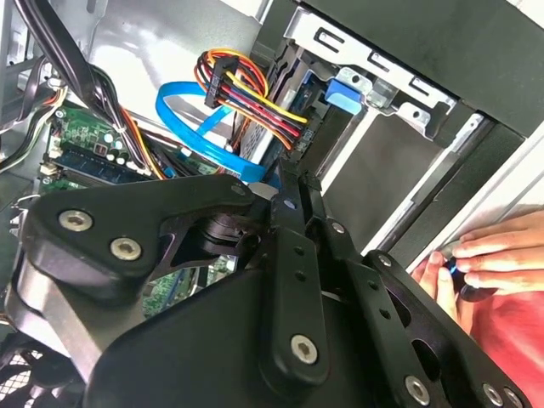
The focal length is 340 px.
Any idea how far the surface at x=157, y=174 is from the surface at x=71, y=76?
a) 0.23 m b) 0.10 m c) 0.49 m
b
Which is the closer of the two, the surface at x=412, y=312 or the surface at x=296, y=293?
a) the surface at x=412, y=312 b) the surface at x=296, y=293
b
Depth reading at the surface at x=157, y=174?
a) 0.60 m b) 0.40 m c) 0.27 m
c
